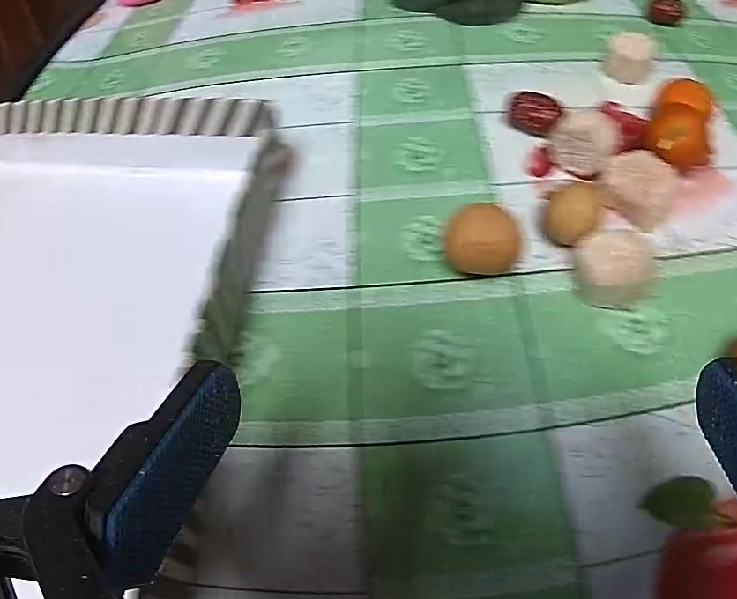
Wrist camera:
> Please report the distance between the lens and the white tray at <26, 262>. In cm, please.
20.9 centimeters
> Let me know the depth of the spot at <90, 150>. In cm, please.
23.6 centimeters
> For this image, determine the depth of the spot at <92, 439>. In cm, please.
16.3 centimeters
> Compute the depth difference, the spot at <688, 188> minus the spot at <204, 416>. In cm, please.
9.9 centimeters
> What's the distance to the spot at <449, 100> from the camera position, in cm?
25.1 centimeters
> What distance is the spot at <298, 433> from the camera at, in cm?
16.6 centimeters
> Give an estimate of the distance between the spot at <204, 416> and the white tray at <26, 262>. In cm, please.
16.4 centimeters
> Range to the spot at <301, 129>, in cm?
24.9 centimeters
